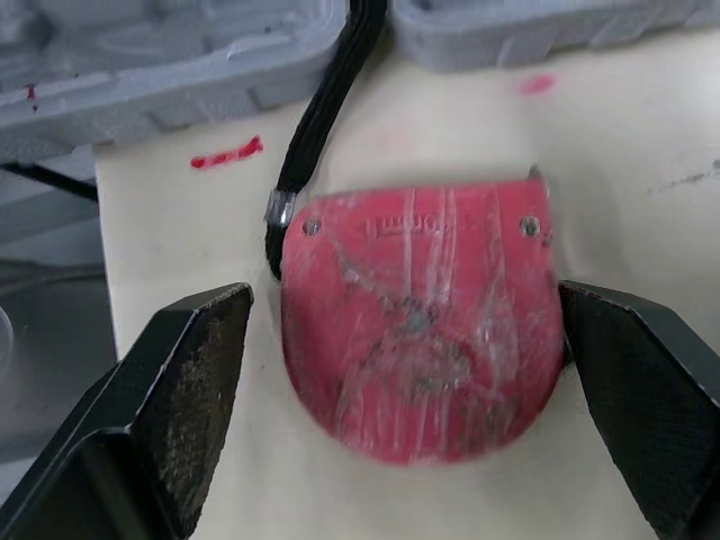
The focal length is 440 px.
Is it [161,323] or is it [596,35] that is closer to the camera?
[161,323]

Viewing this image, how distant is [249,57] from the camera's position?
0.327 feet

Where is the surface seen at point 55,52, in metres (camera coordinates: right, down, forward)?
(-0.082, -0.060, 0.116)

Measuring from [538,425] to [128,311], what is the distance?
3.88 inches

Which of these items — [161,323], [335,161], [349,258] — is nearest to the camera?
[161,323]

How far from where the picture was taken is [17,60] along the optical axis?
11.6 cm

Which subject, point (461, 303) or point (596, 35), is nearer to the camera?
point (461, 303)

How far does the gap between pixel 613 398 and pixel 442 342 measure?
31mm

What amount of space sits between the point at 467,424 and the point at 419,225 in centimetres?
4.0

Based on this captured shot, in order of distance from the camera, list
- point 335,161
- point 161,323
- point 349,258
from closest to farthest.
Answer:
point 161,323
point 349,258
point 335,161

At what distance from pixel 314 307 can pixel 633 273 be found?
0.074 metres

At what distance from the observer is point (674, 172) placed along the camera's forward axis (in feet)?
0.343

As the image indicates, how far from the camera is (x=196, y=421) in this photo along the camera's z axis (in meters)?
0.070

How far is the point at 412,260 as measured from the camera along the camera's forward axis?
8.8 cm

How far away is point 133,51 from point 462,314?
110 millimetres

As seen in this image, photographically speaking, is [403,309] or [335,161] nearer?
[403,309]

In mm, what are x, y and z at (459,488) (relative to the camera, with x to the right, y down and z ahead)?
(21, 46, 94)

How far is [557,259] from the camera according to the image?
10.5 centimetres

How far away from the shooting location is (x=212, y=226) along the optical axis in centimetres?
11.1

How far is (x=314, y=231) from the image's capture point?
0.315 feet

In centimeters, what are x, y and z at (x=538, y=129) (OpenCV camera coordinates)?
(4.5, -3.6, 11.0)

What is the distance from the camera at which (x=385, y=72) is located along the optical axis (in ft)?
0.372

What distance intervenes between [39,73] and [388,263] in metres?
0.109
